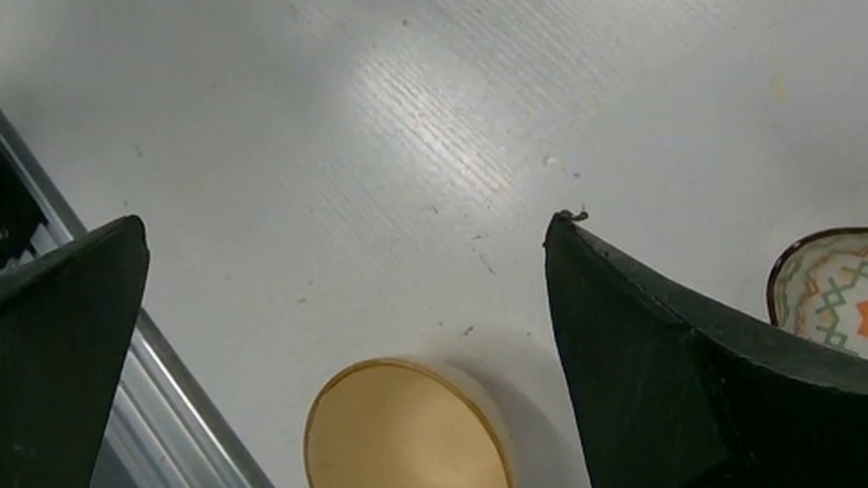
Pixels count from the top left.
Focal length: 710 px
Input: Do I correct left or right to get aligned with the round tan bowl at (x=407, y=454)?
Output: Easy: right.
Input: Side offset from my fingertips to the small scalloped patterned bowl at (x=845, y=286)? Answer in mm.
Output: I'd say 202 mm right.
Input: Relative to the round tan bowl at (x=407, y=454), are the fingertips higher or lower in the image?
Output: In the image, the fingertips appear higher than the round tan bowl at (x=407, y=454).
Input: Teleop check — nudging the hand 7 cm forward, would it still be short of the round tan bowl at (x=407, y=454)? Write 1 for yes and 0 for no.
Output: 0
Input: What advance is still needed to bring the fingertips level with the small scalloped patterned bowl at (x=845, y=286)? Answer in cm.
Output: That'd be 6.1 cm.
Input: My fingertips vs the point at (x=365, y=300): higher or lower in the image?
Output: In the image, the fingertips appear higher than the point at (x=365, y=300).
